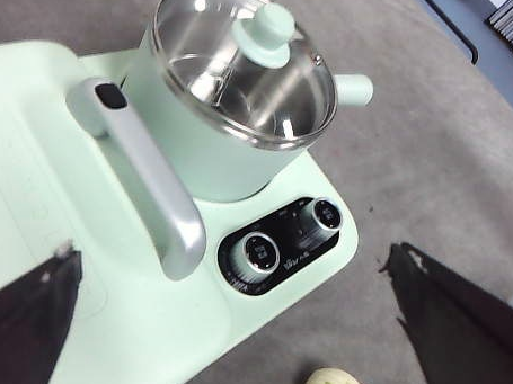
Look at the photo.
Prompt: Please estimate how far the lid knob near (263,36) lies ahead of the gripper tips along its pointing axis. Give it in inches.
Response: The lid knob near (263,36): 10.1 inches.

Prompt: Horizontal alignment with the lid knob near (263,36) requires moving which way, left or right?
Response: Right, judging by the image.

